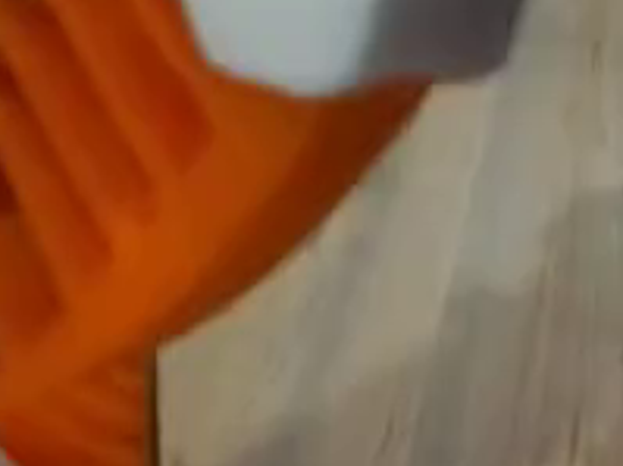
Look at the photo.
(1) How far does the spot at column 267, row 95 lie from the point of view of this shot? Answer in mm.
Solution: about 106 mm
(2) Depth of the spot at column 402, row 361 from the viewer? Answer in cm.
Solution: about 43.7 cm
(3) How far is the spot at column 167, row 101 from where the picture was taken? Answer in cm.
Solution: about 11.3 cm
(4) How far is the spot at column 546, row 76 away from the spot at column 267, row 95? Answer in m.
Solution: about 0.561 m
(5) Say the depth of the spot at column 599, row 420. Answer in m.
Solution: about 0.428 m
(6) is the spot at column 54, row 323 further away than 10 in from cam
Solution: nope
